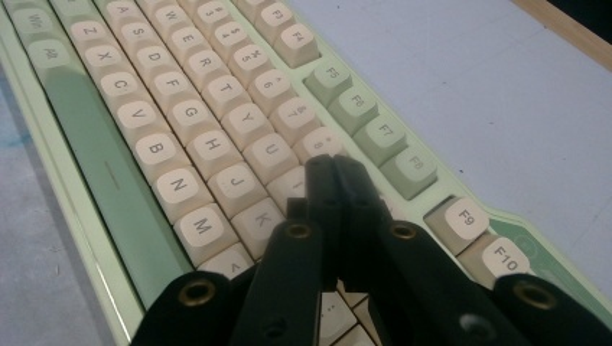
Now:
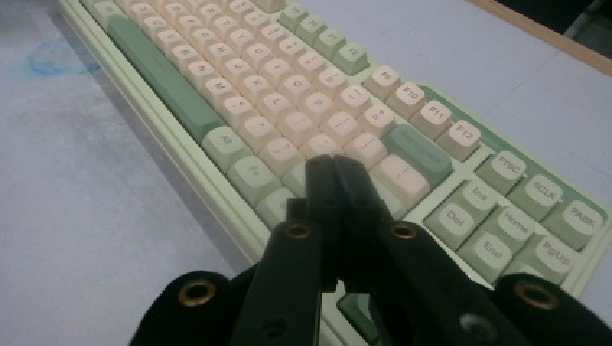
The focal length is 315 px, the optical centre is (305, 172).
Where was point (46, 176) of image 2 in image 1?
out of view
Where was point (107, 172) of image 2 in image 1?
out of view
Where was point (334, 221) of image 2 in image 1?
on the gripper
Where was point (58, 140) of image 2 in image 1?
out of view
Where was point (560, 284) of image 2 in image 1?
out of view
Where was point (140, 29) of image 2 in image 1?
[96, 91]
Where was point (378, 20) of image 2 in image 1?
[436, 60]
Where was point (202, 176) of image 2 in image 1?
out of view
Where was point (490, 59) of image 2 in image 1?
[582, 132]
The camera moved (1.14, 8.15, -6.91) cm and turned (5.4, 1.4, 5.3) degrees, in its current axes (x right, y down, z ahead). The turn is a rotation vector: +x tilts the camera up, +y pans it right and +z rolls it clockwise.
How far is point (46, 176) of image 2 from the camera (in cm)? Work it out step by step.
Same point in image 1: out of view, so can't triangulate
Depth ≈ 16.2 cm
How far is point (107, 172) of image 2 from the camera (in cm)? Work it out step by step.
Same point in image 1: out of view, so can't triangulate
Depth ≈ 16.8 cm
